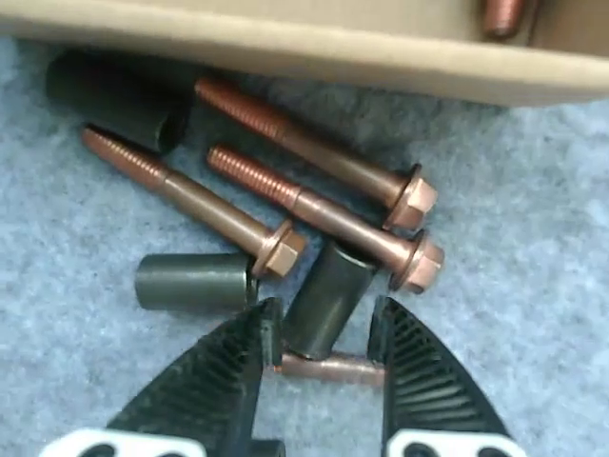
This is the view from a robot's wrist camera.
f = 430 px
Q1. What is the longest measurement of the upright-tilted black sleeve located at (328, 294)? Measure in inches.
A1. About 1.4 in.

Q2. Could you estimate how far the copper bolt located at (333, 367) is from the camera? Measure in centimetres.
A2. About 13.4 cm.

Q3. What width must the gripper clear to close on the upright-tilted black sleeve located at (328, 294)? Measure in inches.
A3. About 0.7 in.

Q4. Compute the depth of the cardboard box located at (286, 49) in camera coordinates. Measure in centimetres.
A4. About 7.6 cm.

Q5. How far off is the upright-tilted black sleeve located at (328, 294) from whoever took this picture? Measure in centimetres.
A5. About 12.4 cm.

